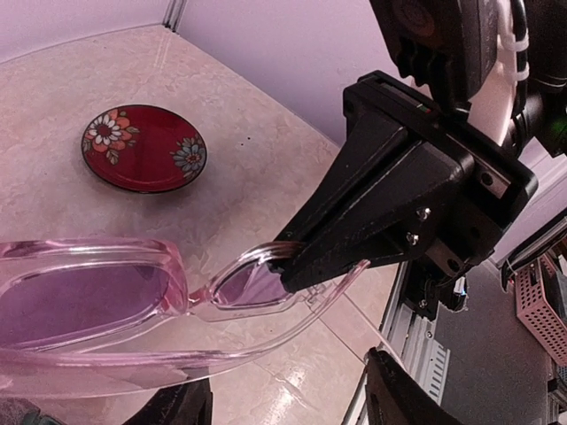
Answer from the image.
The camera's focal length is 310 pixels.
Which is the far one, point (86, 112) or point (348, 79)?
Point (348, 79) is the more distant one.
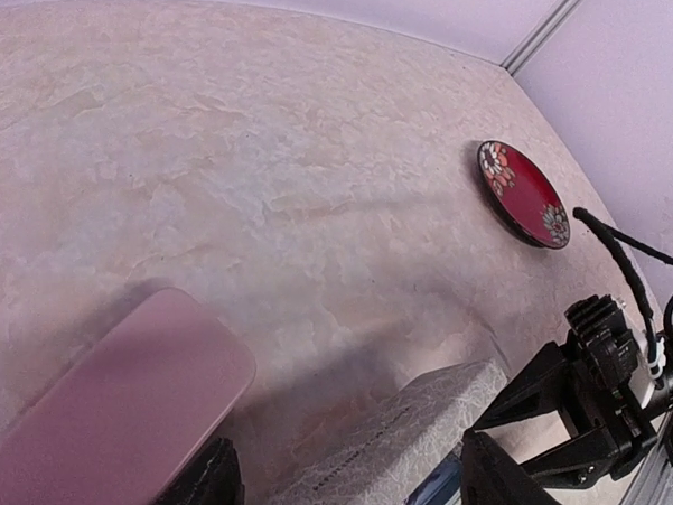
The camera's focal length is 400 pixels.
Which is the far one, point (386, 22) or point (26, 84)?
Point (386, 22) is the more distant one.
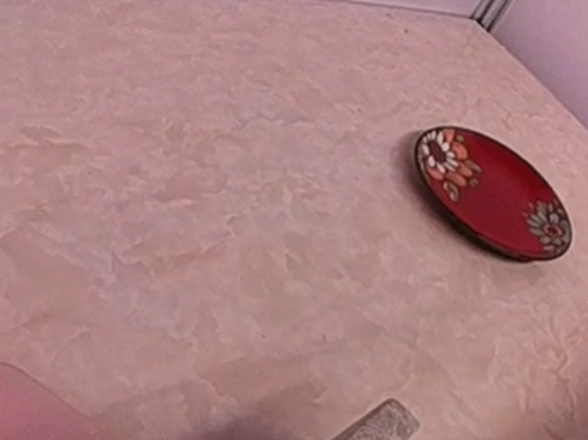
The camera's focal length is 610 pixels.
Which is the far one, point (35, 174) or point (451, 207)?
Point (451, 207) is the more distant one.
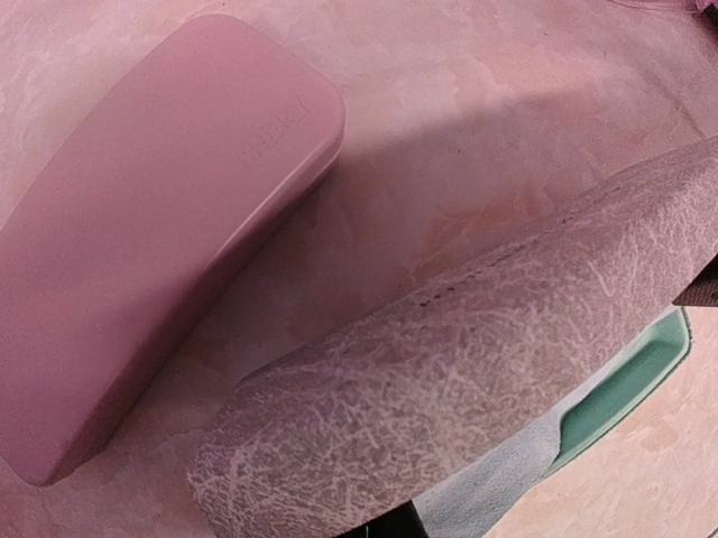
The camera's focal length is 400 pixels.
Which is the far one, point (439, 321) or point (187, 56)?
Point (187, 56) is the more distant one.
